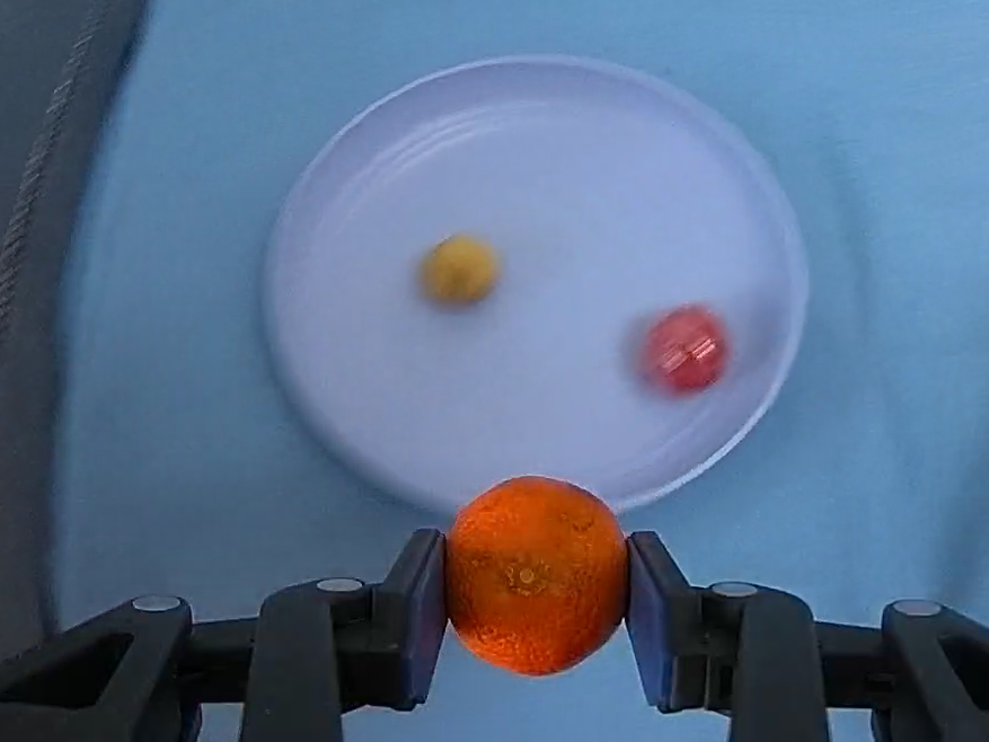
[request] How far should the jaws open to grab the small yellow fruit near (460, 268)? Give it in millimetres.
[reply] Approximately 29 mm.
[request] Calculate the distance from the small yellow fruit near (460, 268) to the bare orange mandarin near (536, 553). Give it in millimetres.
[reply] Approximately 190 mm.
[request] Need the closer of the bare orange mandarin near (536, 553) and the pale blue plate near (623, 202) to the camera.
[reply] The bare orange mandarin.
